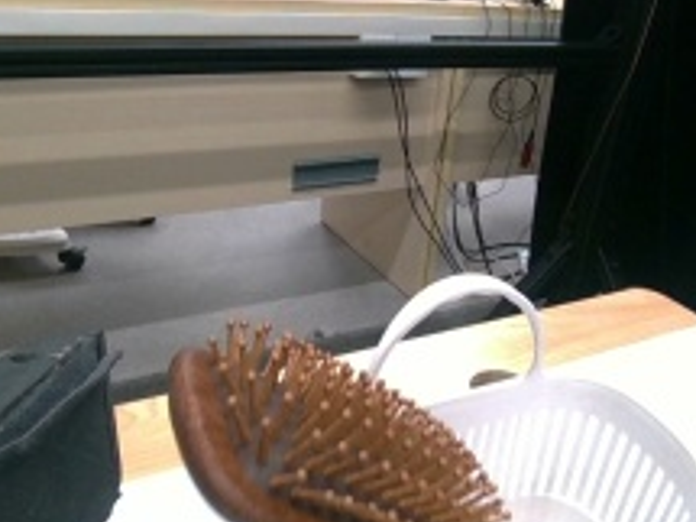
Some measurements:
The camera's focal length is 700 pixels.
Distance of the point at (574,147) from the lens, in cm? About 149.1 cm from the camera.
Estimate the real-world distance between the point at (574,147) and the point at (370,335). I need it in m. It comes to 0.625 m.
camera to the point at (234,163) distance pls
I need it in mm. Looks like 1456 mm.
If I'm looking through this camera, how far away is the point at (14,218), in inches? The point at (14,218) sits about 51.5 in away.
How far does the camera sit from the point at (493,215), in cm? Maybe 200.1 cm.
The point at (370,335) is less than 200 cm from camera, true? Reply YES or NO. YES
